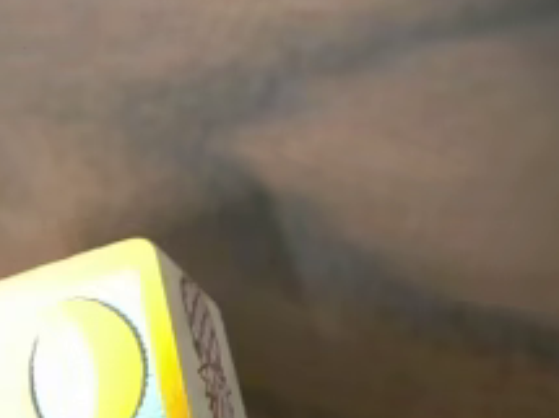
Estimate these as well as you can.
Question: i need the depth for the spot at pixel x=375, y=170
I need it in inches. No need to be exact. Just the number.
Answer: 5

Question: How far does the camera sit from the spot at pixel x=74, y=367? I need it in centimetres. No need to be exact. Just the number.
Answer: 10

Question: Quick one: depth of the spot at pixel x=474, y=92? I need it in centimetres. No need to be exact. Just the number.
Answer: 13

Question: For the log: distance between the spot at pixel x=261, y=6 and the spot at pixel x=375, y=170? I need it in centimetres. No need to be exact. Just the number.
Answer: 4

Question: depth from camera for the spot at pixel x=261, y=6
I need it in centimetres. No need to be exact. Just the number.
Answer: 15

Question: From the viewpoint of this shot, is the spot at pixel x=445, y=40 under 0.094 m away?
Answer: no

